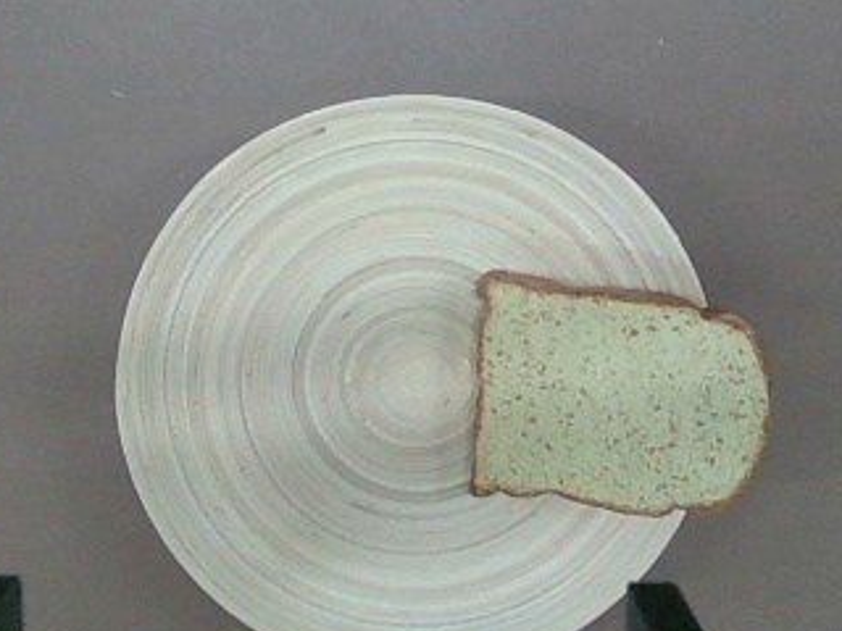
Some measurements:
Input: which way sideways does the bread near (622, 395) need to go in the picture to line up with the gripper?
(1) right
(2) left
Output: 2
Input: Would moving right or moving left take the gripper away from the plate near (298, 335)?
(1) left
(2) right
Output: 2
